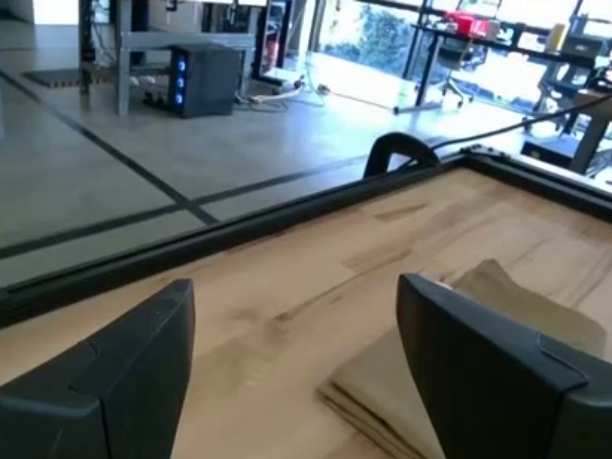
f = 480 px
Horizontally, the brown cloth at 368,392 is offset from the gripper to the right.
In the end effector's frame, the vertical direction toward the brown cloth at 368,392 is down.
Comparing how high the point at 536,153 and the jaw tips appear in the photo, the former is higher.
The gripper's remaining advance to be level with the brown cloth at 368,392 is 14.4 centimeters.
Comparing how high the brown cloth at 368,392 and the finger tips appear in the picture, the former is lower.
